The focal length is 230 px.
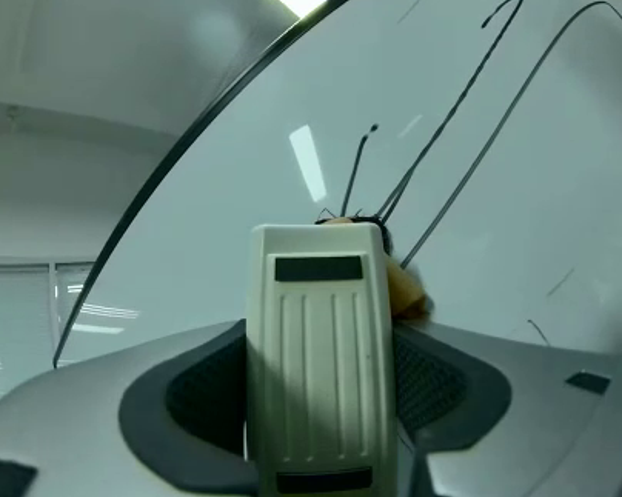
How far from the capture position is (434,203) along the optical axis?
0.11m

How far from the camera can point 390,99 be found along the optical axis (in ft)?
0.41

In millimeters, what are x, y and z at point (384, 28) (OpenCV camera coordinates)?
(58, -168, 127)

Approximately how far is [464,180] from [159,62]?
1788mm

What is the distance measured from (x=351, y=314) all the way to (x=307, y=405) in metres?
0.04

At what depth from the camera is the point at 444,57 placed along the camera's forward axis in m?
0.11

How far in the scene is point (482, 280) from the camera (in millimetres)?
96

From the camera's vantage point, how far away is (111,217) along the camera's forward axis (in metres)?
1.26

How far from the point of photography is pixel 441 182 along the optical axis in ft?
0.36

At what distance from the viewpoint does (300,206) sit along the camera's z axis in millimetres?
144

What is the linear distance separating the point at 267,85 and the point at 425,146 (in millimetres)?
145

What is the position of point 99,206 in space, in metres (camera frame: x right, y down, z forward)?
(-1.408, -0.228, 1.215)

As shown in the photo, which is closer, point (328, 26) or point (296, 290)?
point (296, 290)

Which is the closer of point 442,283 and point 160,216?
point 442,283

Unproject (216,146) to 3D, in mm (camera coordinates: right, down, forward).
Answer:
(-85, -89, 186)

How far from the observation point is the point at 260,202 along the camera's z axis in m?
0.16

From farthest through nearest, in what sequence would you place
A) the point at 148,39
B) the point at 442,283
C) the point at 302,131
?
the point at 148,39, the point at 302,131, the point at 442,283

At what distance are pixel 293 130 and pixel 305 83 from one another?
4.3 cm

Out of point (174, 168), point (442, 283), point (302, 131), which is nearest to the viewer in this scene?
point (442, 283)

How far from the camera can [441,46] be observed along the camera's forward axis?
109 millimetres

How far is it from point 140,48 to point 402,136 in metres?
1.71

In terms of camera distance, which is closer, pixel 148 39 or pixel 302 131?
pixel 302 131
